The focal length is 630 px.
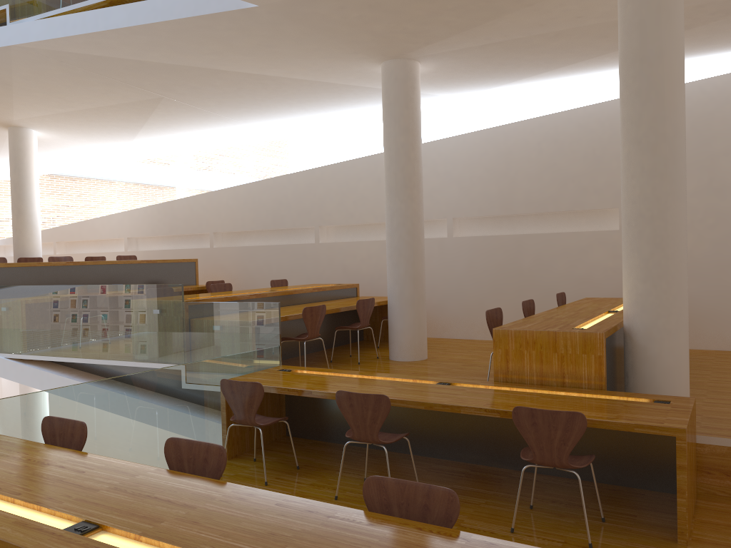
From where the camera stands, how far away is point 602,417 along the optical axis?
3459 mm

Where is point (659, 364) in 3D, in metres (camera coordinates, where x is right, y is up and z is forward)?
(2.03, -0.63, 4.37)

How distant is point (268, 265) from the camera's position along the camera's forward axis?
33.5ft

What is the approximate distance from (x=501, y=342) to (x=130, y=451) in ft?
8.72

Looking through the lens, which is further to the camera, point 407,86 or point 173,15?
point 407,86

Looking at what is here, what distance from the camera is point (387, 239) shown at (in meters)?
6.97

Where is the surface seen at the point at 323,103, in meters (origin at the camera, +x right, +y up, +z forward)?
(-0.58, 2.36, 8.74)

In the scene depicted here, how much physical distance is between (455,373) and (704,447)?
2.55 metres

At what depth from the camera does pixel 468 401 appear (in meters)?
3.94

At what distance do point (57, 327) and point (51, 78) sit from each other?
3.28 meters

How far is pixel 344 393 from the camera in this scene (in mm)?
3913

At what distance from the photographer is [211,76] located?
25.4 ft

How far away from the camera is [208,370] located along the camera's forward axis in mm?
4838

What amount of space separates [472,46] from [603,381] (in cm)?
379

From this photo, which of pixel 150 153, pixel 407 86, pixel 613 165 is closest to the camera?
pixel 407 86

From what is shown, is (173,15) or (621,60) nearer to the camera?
(621,60)

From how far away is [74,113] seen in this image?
31.2 feet

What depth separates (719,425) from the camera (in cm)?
406

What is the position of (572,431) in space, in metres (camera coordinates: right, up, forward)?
(1.07, -0.81, 3.26)

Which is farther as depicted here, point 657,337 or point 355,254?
point 355,254

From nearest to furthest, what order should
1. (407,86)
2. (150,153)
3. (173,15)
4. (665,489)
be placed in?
(665,489)
(173,15)
(407,86)
(150,153)

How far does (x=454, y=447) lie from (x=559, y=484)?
808mm

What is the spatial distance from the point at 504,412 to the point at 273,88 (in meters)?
5.82
